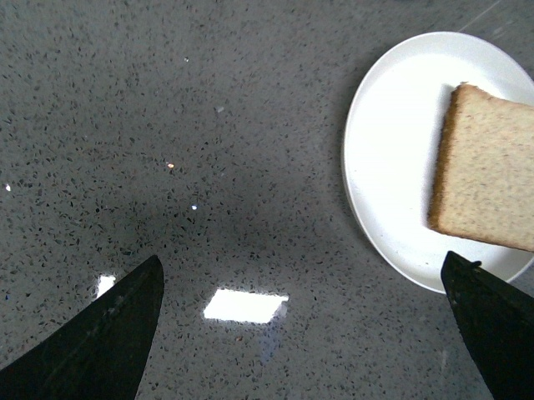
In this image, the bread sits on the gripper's right.
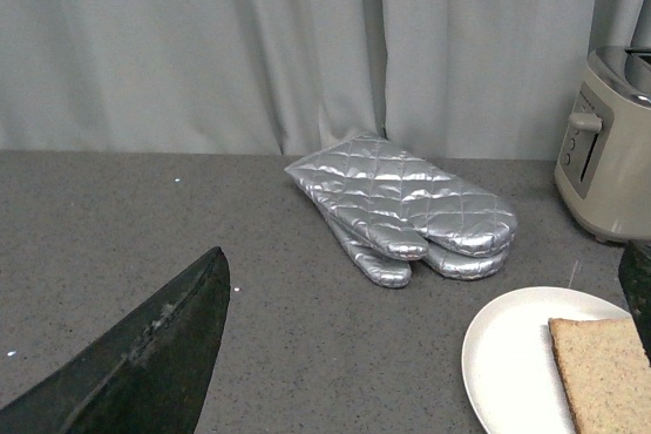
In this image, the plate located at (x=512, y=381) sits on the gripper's right.
